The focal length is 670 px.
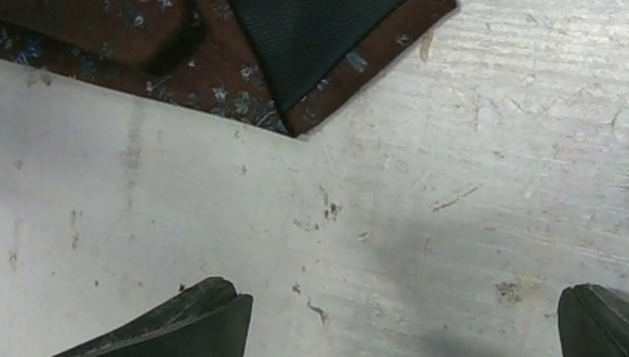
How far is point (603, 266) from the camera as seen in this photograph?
143 millimetres

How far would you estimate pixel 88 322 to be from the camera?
0.245m

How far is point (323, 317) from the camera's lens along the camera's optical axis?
7.37 inches

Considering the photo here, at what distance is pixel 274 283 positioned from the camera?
19.7 cm

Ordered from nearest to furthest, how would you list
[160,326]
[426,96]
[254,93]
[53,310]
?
[160,326], [426,96], [254,93], [53,310]

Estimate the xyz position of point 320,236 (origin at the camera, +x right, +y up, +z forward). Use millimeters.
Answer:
(2, -16, 188)

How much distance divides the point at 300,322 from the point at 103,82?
0.350 feet

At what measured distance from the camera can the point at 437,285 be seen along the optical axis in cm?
16.7

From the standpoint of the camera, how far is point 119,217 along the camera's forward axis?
235 millimetres

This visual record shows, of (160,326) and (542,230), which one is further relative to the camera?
(542,230)

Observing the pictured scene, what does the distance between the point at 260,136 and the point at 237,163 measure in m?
0.012

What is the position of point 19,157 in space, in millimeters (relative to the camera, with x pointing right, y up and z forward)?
(-108, 7, 267)

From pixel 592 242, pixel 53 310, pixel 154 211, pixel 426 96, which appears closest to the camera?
pixel 592 242

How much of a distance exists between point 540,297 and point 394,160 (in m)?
0.051

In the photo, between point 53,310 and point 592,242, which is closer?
point 592,242

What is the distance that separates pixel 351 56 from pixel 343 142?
0.023 metres

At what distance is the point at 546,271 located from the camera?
0.494 feet

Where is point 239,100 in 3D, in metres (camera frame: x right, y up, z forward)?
(-0.021, 0.022, 0.201)

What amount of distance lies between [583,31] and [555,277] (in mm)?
57

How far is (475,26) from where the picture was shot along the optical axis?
0.162m

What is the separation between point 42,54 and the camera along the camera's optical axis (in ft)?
0.822

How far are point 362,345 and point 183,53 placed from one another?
4.02 inches

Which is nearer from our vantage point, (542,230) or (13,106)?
(542,230)
